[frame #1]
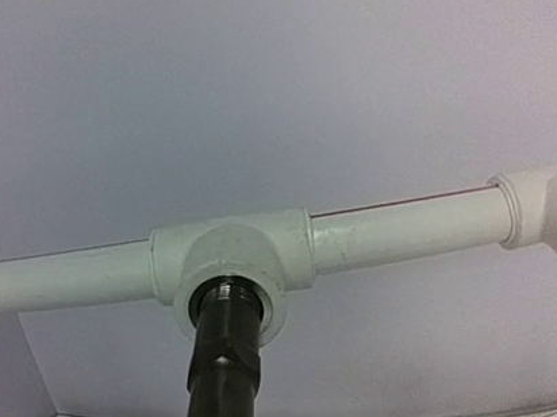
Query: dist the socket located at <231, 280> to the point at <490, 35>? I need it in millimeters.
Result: 428 mm
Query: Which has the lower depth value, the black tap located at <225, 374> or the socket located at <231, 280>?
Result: the black tap
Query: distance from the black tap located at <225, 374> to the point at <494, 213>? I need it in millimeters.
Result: 128 mm
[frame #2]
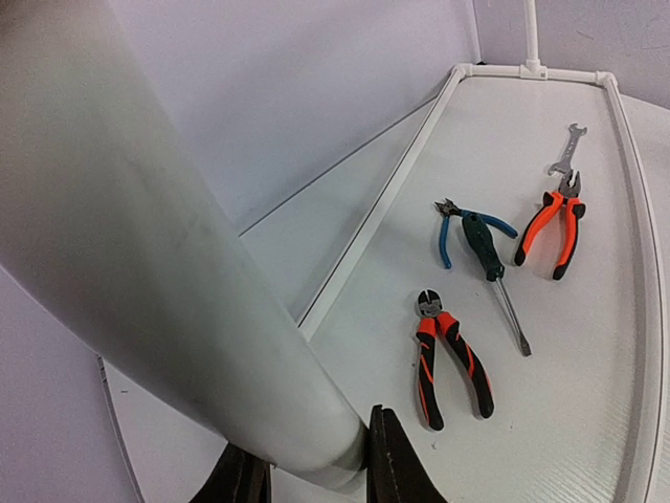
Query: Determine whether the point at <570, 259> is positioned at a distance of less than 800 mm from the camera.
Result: yes
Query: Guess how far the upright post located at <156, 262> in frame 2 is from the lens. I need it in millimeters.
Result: 41 mm
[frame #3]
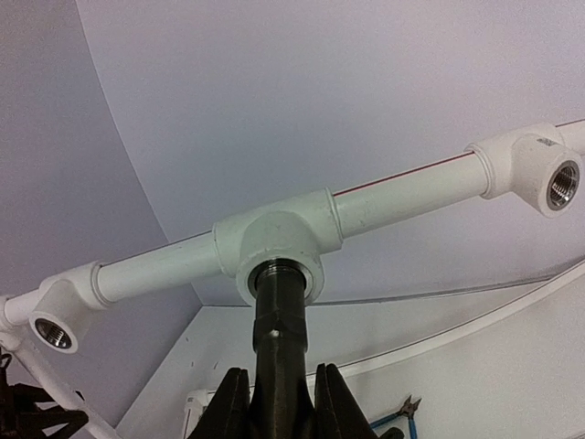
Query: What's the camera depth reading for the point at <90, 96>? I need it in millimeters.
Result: 577 mm
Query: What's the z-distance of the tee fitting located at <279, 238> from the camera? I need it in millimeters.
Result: 129 mm
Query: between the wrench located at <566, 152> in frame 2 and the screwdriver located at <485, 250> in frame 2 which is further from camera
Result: the wrench
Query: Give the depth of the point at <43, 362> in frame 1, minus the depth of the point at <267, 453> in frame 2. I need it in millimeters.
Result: 567 mm
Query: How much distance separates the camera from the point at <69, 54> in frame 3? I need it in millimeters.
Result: 515 mm
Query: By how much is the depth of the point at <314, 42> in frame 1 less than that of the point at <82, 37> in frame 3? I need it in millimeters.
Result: 78 mm
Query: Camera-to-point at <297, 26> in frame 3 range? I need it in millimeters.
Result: 447 mm
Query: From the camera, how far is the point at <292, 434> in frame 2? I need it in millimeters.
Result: 68 mm
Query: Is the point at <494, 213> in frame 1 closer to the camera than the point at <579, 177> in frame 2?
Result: yes
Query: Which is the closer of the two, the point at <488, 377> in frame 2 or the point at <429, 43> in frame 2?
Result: the point at <488, 377> in frame 2
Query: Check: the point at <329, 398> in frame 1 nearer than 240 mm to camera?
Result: no
